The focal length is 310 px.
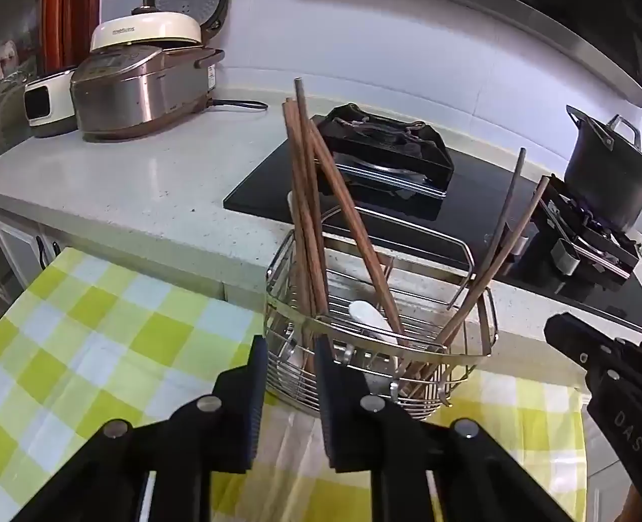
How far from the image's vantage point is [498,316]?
0.856 ft

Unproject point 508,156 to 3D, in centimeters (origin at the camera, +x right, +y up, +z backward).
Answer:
(48.6, 26.8, -65.9)

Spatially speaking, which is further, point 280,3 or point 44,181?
point 280,3

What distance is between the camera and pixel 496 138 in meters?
0.654

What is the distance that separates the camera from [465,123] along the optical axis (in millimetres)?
657

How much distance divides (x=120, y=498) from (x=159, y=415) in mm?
239

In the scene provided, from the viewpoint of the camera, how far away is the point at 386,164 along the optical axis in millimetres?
415

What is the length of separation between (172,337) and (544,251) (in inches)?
19.69

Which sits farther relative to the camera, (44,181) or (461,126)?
(461,126)

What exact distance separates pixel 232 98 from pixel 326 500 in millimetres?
861

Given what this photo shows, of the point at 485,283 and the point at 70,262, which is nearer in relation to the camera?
the point at 485,283

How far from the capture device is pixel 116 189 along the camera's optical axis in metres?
0.336

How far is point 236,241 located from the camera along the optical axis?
28.5cm

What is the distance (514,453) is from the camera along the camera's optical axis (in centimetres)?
24.2

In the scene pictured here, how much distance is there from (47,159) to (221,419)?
2.181 ft

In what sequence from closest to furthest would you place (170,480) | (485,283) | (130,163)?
(170,480)
(485,283)
(130,163)

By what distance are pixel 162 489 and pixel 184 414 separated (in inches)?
1.02

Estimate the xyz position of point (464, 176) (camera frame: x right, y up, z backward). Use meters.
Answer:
(0.268, 0.157, -0.518)

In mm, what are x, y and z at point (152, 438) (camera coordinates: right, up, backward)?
(-41, -44, -59)

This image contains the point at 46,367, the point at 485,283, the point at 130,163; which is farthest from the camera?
the point at 130,163

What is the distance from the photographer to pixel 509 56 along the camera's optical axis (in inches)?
20.27

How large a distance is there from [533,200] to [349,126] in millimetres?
298

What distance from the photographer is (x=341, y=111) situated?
52.0 cm
